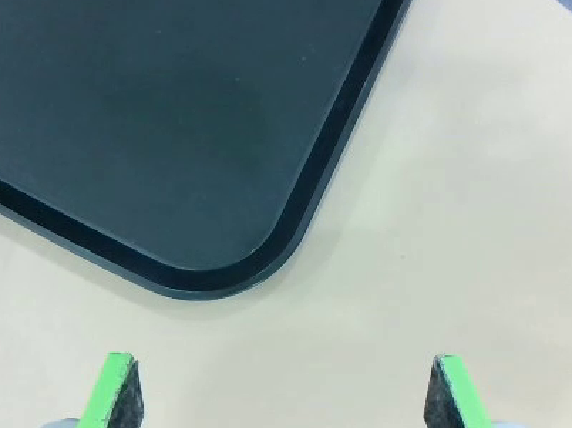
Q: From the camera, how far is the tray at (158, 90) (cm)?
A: 26.4
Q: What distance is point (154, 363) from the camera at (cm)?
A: 26.2
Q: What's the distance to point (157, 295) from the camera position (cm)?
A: 26.3
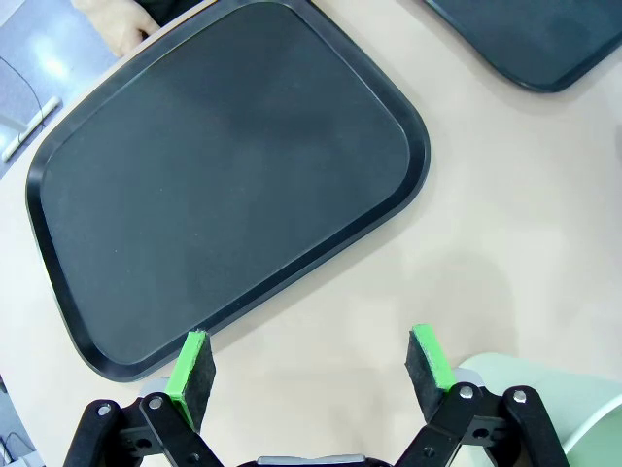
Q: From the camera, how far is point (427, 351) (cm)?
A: 11.2
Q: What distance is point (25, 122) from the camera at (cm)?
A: 139.3
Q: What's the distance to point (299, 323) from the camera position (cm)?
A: 25.1
